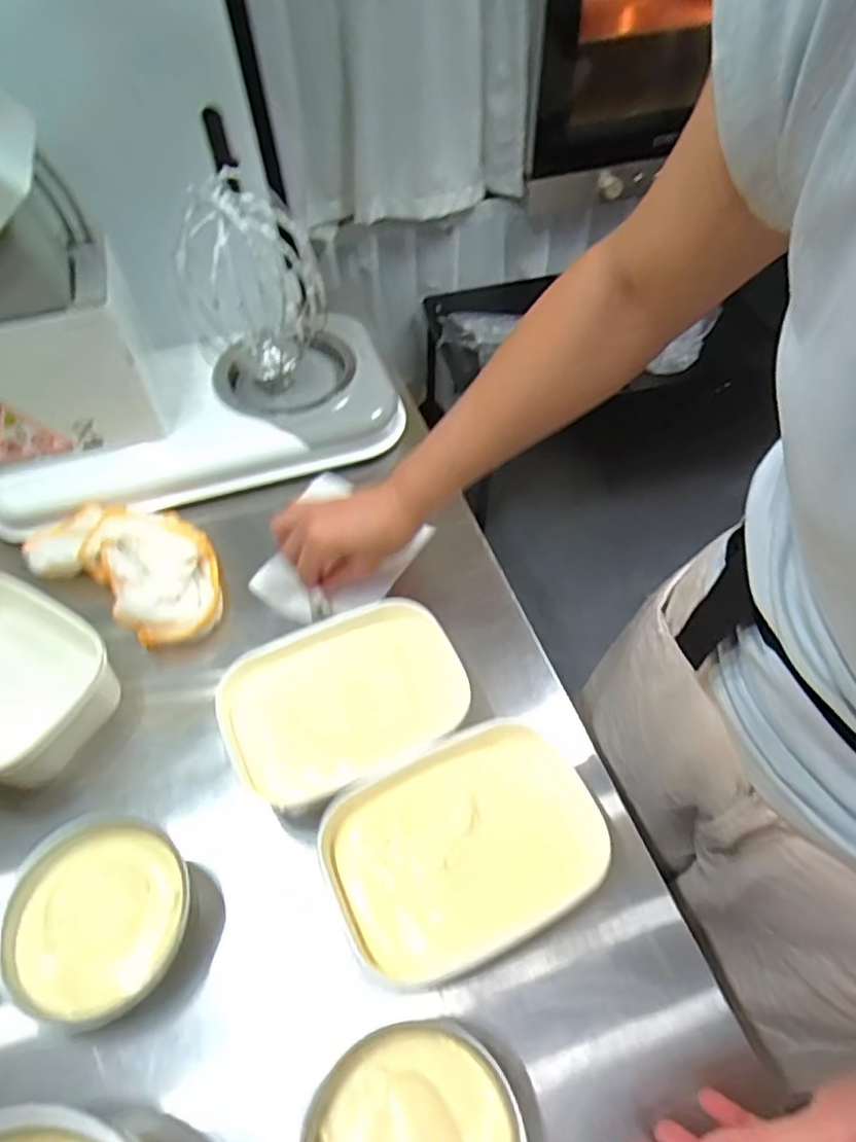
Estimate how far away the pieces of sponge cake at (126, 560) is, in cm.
56.3
